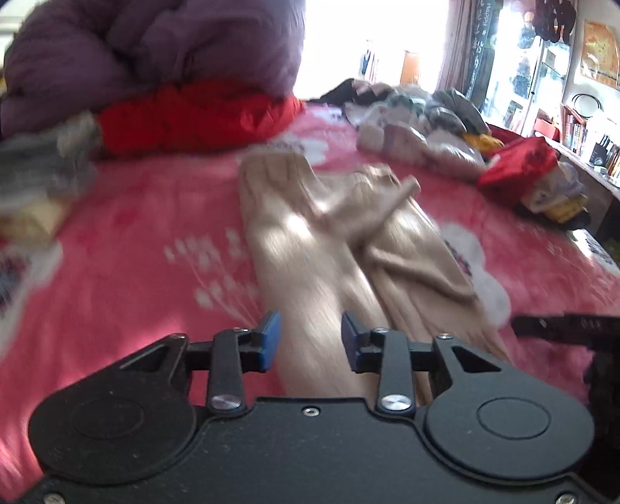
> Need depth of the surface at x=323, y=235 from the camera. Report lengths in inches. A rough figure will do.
Around 12 in.
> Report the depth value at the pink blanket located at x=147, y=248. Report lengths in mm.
Its depth is about 300 mm.
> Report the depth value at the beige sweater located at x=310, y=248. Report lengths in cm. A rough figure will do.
30 cm or so.
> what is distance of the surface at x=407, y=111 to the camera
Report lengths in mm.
Approximately 698 mm.
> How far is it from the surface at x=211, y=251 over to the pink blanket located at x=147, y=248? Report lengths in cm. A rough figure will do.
8 cm
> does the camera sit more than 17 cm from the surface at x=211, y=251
Yes
